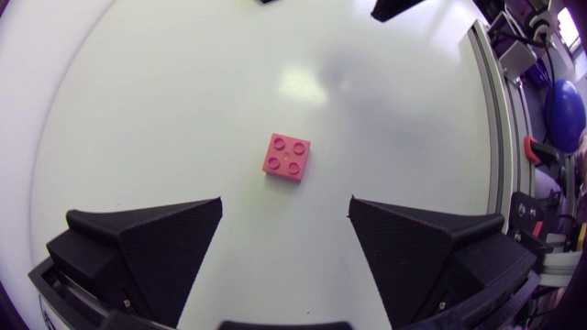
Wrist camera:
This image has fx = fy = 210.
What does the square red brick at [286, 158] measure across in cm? Just about 3.1 centimetres.
